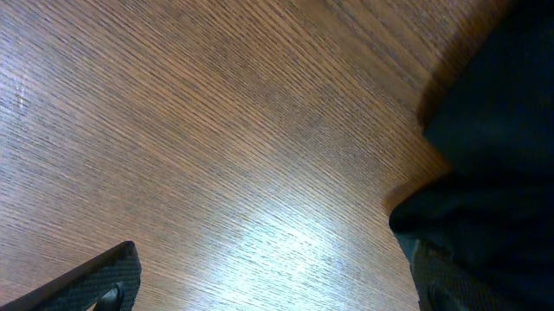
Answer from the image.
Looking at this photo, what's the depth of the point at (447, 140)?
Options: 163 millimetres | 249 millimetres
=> 163 millimetres
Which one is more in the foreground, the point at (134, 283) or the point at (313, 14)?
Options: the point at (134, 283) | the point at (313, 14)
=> the point at (134, 283)
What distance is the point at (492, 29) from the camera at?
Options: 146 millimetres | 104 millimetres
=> 146 millimetres
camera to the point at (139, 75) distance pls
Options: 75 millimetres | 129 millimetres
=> 129 millimetres
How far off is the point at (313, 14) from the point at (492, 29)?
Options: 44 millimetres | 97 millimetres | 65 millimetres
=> 97 millimetres
